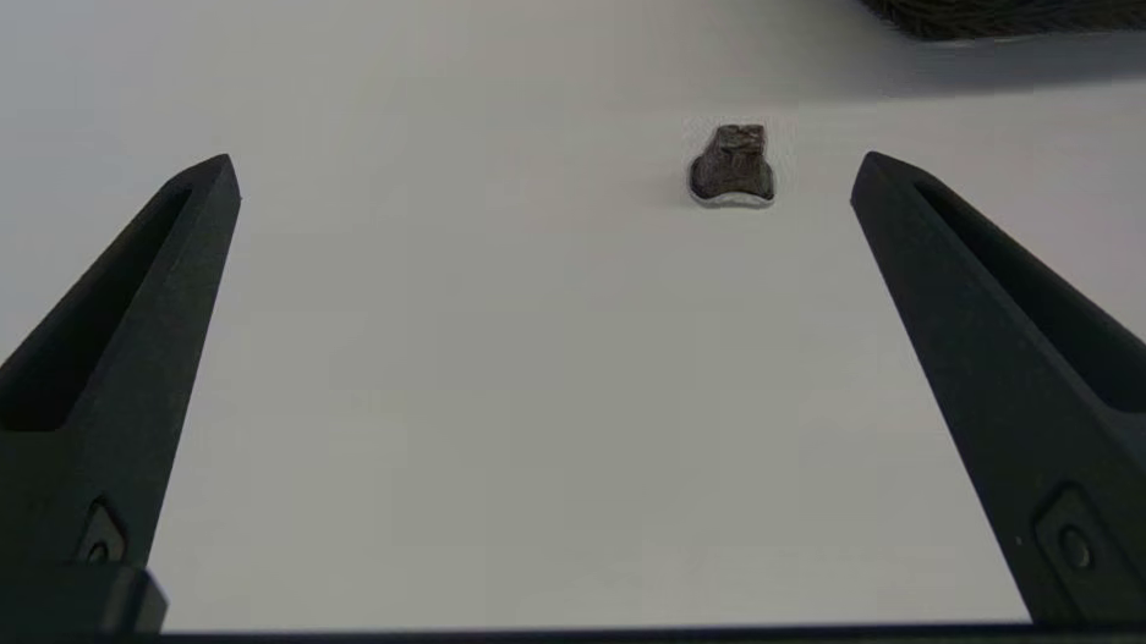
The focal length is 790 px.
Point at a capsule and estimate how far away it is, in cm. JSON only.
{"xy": [731, 163], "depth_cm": 30.8}
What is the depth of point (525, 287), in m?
0.285
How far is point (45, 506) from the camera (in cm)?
6.4
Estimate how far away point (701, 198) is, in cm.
31.3
